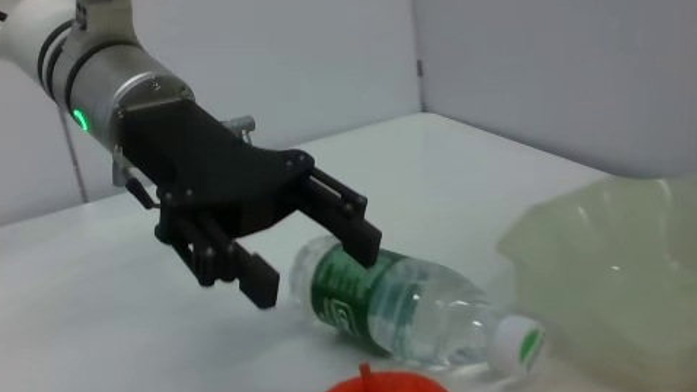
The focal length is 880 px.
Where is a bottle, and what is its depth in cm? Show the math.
Location: (411, 306)
Opposite edges: (402, 359), (430, 262)
Size in the image = √((430 − 402)² + (359 − 262)²) = 101 px
Real size ≈ 6.0 cm
Depth = focal length × real size ÷ size in the image = 880 × 6.0 ÷ 101 = 52.3 cm
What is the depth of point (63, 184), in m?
0.923
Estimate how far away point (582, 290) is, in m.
0.561
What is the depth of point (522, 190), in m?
0.776
